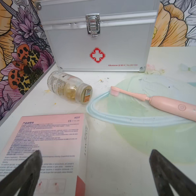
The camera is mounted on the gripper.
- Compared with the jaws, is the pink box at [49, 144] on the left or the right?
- left
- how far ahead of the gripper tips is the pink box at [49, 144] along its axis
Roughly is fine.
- ~3 centimeters
